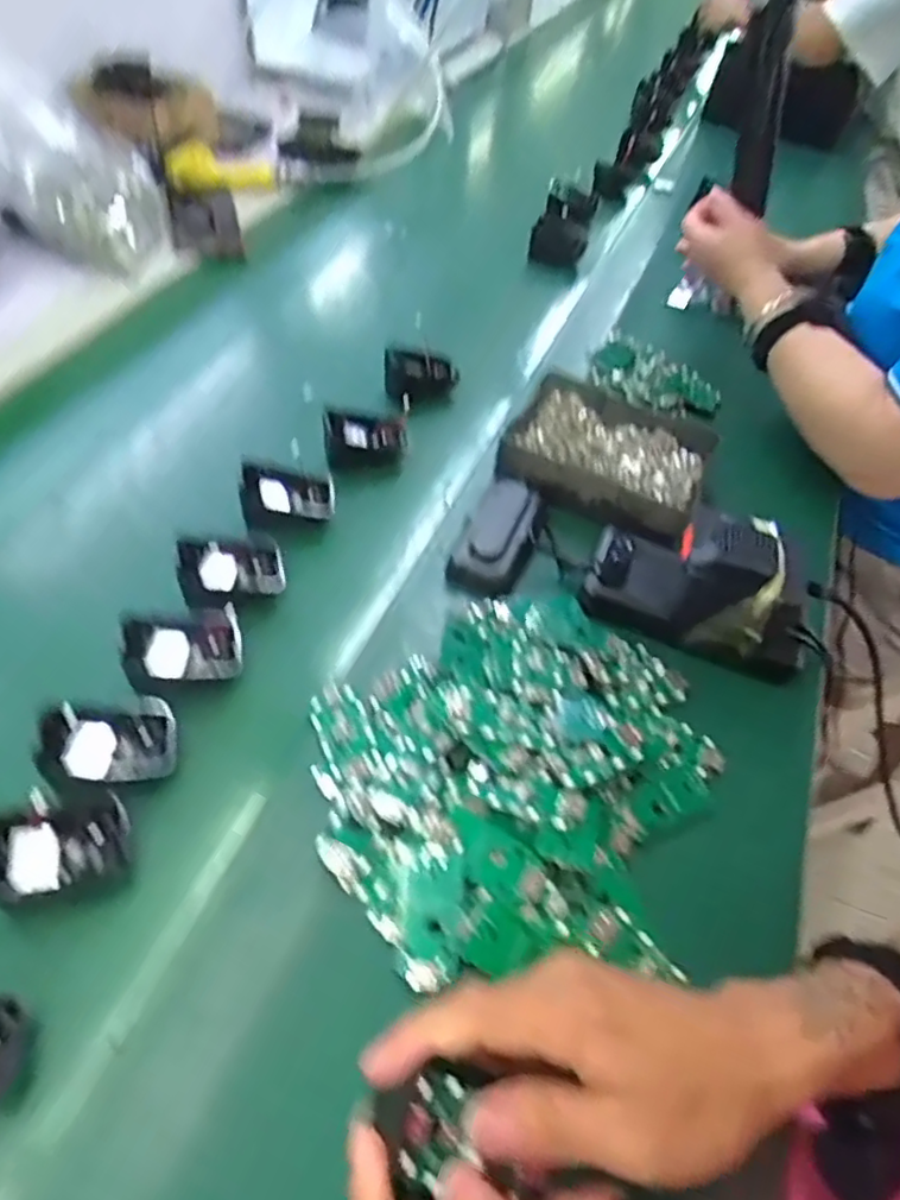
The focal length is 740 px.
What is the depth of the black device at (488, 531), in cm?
55.4
